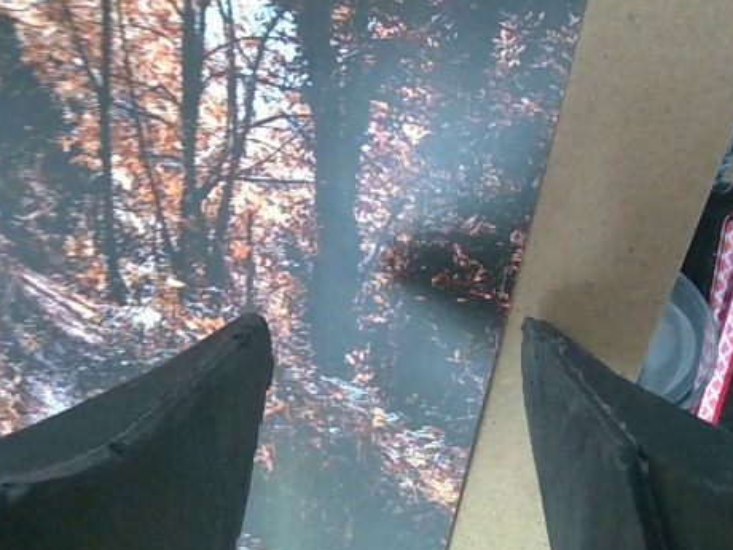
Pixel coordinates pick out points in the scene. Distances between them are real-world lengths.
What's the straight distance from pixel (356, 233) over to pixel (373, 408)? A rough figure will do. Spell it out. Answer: forty-six millimetres
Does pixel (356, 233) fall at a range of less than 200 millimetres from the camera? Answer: yes
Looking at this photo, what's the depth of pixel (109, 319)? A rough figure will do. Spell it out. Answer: two hundred twenty-eight millimetres
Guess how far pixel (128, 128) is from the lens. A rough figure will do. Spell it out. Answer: one hundred ninety-nine millimetres
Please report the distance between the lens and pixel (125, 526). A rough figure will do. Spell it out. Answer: seventy-nine millimetres
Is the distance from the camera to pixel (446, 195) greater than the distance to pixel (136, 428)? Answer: yes
